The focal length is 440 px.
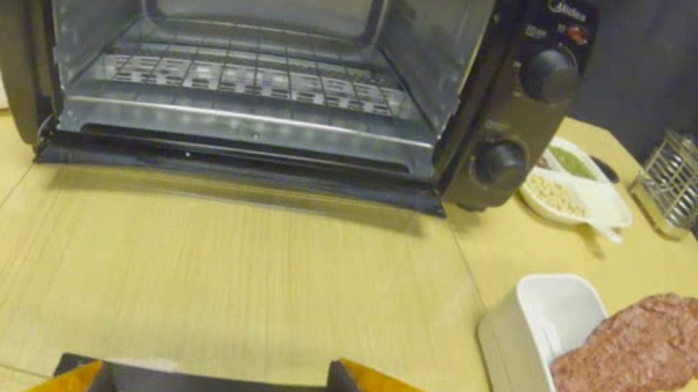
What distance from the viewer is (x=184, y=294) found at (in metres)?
0.206

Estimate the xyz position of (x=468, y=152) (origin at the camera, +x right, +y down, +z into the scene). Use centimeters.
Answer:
(7.9, -3.2, 27.3)

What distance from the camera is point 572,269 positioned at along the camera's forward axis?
0.321 metres

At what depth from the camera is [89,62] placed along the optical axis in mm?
256

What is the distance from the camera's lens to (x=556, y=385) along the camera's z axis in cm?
20.3

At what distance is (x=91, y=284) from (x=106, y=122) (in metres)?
0.127

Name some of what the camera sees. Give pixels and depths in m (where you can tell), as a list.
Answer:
- door (210,276): 0.220 m
- meat (640,352)
- oven (290,54): 0.392 m
- white dish (534,325)

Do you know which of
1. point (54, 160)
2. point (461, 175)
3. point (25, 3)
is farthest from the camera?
point (461, 175)

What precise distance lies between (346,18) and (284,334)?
371mm

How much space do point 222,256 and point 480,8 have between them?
22.8 centimetres

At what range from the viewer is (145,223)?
23.4 cm

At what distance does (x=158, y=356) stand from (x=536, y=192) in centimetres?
33.3

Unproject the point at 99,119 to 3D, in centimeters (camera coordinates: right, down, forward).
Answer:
(-16.0, -5.9, 24.7)

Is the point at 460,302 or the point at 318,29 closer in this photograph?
the point at 460,302

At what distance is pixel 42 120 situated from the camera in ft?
0.721

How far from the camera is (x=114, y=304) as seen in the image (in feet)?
0.612

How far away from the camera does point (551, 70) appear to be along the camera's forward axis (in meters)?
0.225

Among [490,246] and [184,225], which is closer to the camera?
[184,225]
